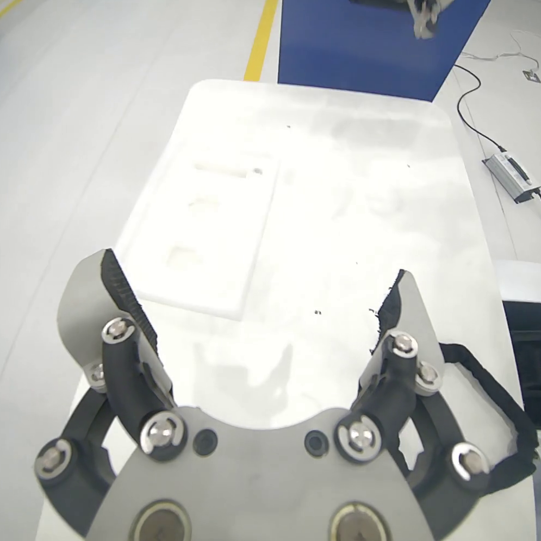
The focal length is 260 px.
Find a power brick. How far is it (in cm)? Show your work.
Position in the image: (512, 176)
Edges: (494, 154), (531, 199)
Apparent size = √((531 - 494)² + (199 - 154)²) = 58 px
True size ≈ 28.9 cm
Distance from the camera = focal length × true size / apparent size = 260 × 28.9 / 58 = 129.6 cm
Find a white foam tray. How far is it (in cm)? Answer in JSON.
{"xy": [203, 273], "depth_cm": 35.7}
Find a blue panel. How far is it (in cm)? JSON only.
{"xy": [366, 39], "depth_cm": 54.7}
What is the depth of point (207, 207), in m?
0.411
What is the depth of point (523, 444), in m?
0.292
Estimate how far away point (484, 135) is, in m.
1.436
